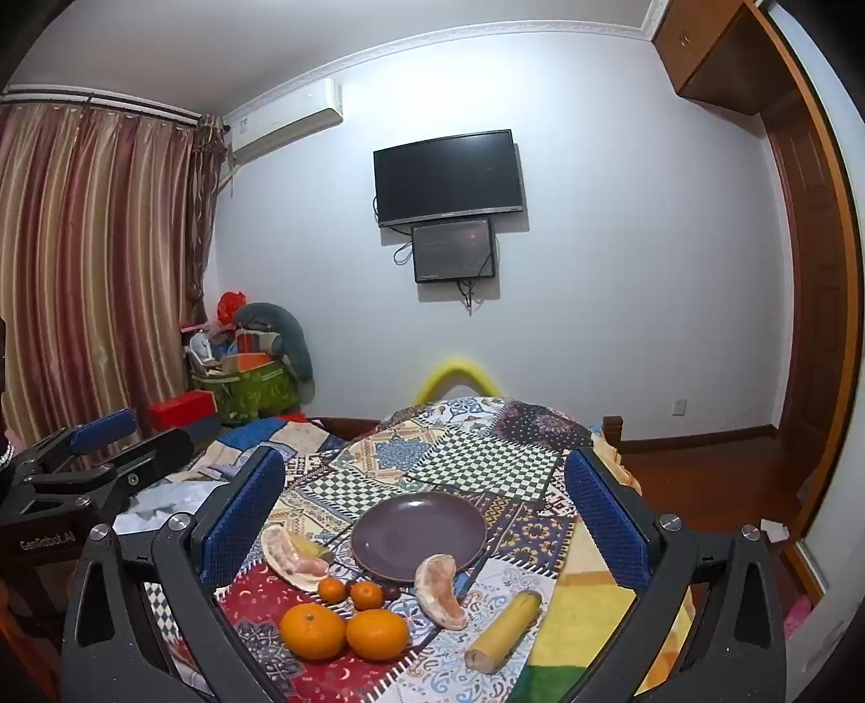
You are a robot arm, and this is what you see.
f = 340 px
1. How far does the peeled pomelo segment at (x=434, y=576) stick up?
44mm
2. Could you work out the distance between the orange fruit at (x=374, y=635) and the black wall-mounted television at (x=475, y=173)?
1671mm
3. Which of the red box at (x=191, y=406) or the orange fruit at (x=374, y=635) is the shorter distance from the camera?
the orange fruit
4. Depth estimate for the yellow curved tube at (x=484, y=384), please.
1691mm
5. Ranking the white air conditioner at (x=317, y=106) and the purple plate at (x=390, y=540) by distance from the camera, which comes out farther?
the white air conditioner
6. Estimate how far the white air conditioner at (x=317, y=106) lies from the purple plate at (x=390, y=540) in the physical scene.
2098mm
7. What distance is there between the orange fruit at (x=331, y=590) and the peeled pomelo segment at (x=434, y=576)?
125mm
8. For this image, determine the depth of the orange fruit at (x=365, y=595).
304mm
